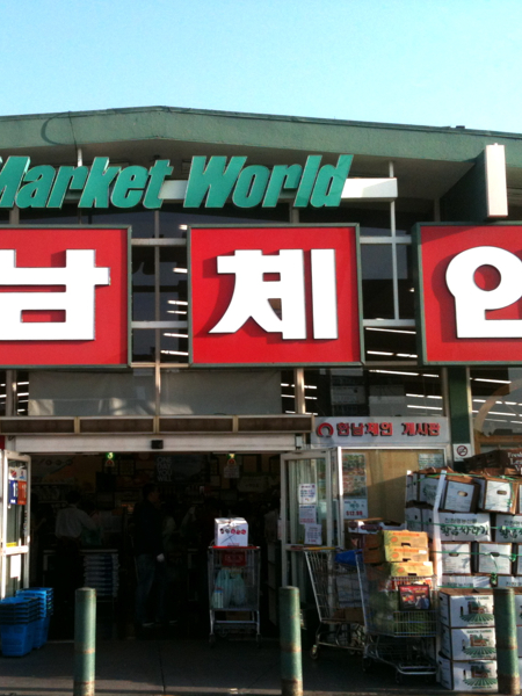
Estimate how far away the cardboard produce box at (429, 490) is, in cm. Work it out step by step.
Edges: (429, 476), (429, 504)
Actual size ≈ 32.5 cm
Size in pixels = 504 - 476 = 28 px
Focal length ≈ 880 px
Depth = focal length · actual size / size in pixels = 880 · 32.5 / 28 = 1021.4 cm
